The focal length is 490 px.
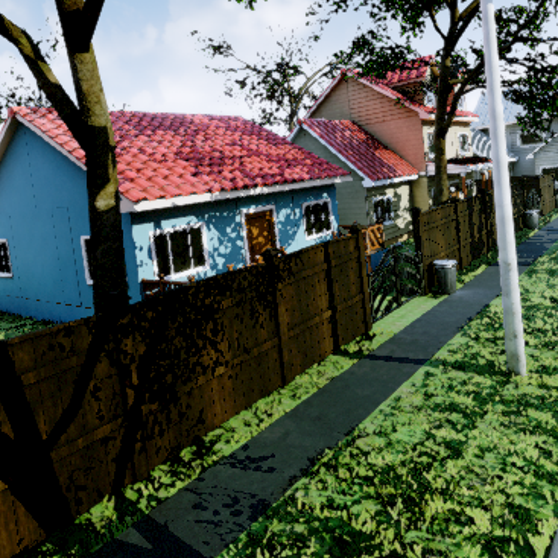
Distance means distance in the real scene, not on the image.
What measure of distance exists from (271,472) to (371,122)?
2299cm

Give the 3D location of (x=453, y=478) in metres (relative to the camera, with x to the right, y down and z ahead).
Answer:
(2.19, 2.46, 6.71)

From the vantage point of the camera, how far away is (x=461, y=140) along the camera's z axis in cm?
2966

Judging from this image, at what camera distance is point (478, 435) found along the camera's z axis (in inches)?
296

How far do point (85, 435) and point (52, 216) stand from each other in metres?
10.1

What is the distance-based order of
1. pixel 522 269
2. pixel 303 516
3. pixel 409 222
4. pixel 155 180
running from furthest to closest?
pixel 409 222 > pixel 522 269 > pixel 155 180 > pixel 303 516

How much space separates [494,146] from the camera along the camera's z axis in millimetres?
8505

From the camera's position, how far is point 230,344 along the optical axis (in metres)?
8.38

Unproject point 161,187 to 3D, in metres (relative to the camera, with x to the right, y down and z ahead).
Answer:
(-3.09, -2.45, 12.42)

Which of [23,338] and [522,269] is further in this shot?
[522,269]

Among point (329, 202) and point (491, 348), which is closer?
point (491, 348)

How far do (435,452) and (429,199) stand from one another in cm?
2036

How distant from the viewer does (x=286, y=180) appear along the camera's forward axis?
1587 centimetres

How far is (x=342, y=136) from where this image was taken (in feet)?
78.5

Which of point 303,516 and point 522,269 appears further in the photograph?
point 522,269

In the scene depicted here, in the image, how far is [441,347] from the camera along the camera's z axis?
427 inches

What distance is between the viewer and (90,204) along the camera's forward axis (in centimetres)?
723

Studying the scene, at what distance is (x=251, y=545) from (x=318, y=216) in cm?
1420

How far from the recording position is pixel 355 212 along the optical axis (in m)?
22.7

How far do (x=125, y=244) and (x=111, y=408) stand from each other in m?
6.57

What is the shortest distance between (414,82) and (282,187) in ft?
44.6

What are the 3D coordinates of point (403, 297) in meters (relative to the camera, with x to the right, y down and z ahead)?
(3.68, 0.43, 14.95)

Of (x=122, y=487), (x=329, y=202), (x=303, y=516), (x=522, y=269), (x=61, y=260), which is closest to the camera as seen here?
(x=303, y=516)
